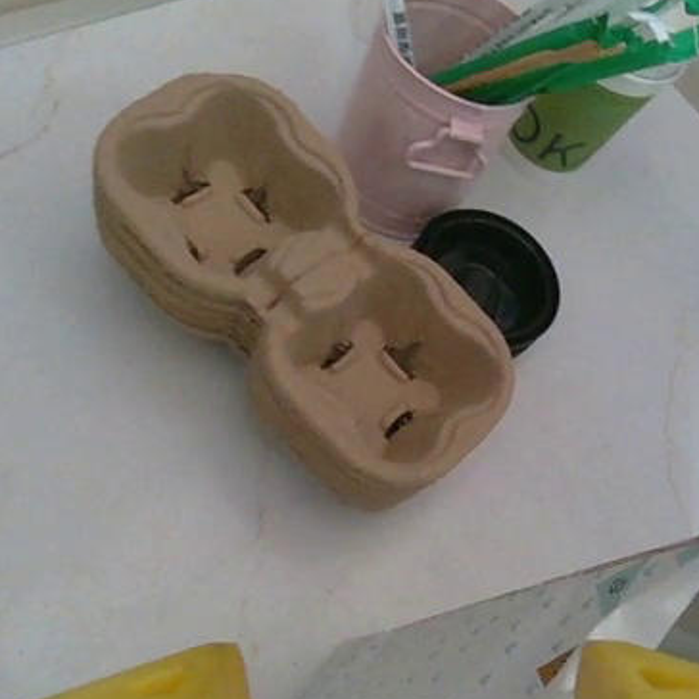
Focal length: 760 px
From the middle of the image, which direction, right or left, should a sideways sweep go so that it reaches the border having never met the black lid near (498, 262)?
Left

In which direction, left or right, would the black lid travel across the frame if it were brought toward the middle?
Left

Cropping in from just one edge, from which edge, top or bottom, would the black lid survive longer than the pink cup?
Top

